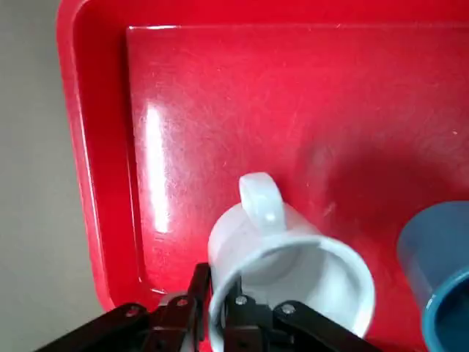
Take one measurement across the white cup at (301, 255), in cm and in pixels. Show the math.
True span: about 6.8 cm
Endpoints: (210, 265), (353, 250)
Span in pixels = sqrt((353 - 210)^2 + (265 - 250)^2) = 144 px
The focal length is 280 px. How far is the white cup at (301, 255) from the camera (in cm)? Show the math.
Distance = focal length * true span / span in pixels = 280 * 6.8 / 144 = 13.2 cm
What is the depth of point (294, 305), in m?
0.103
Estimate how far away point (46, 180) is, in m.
0.251
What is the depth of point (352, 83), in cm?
16.5
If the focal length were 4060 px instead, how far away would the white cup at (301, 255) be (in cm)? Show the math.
Distance = focal length * true span / span in pixels = 4060 * 6.8 / 144 = 191.7 cm
